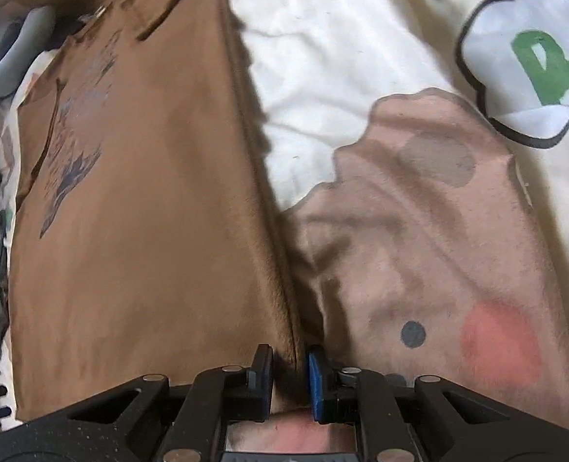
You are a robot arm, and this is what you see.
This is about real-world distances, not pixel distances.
Measured point to point, the spot at pixel <451, 68> and the spot at pixel <155, 229> are 7.8 inches apart.
Measured from the camera, the farther of the spot at pixel <501, 288> and the spot at pixel <28, 130> is the spot at pixel <28, 130>.
Between the spot at pixel <451, 68> and the spot at pixel <241, 87>, the greater distance from the camera belongs to the spot at pixel <241, 87>.
